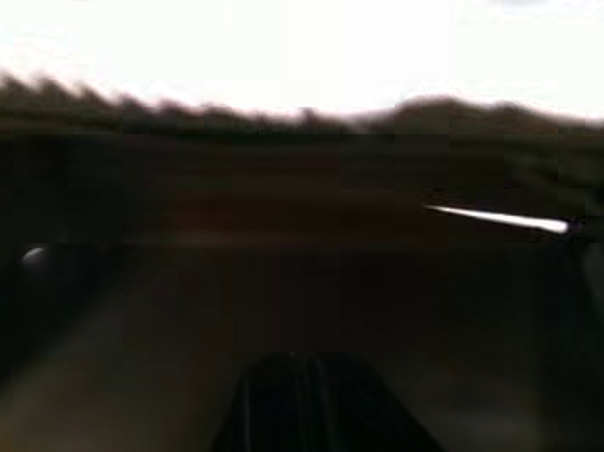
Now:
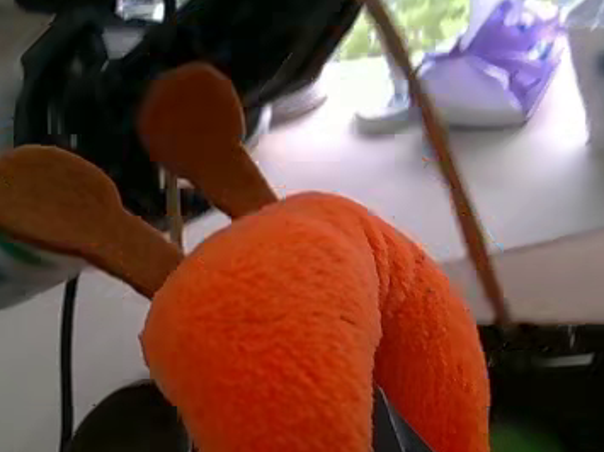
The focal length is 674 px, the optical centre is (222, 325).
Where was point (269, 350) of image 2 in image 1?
moved
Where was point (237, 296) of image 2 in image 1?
moved
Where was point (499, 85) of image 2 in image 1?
out of view
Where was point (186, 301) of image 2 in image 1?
moved
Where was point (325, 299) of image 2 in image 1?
moved
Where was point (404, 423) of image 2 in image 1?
on the gripper
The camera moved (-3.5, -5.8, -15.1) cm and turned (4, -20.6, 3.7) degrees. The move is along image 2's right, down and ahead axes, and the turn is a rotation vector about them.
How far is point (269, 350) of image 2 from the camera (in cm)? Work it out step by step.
Match in image 1: it moved, so can't triangulate
Depth by eye ≈ 7.1 cm
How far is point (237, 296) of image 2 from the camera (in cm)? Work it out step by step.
Match in image 1: it moved, so can't triangulate
Depth by eye ≈ 7.7 cm
